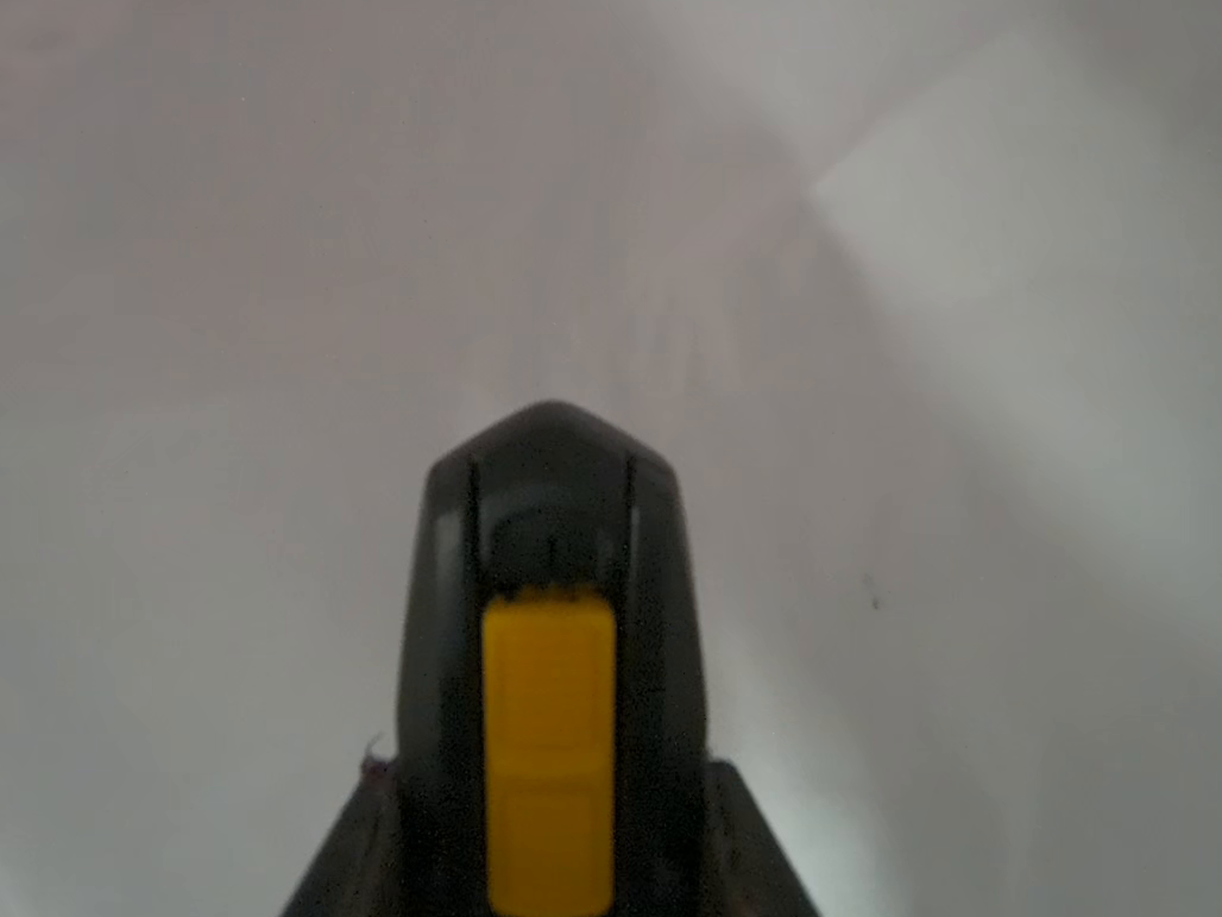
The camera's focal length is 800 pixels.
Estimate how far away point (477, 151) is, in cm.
19.6
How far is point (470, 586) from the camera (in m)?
0.08
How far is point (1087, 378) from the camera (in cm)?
17.5
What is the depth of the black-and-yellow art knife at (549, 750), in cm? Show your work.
Real size ~ 3.1 cm
Opposite edges: (398, 750), (705, 750)
Size in the image = 705 - 398 = 307 px
Distance = focal length * real size / size in the image = 800 * 3.1 / 307 = 8.1 cm
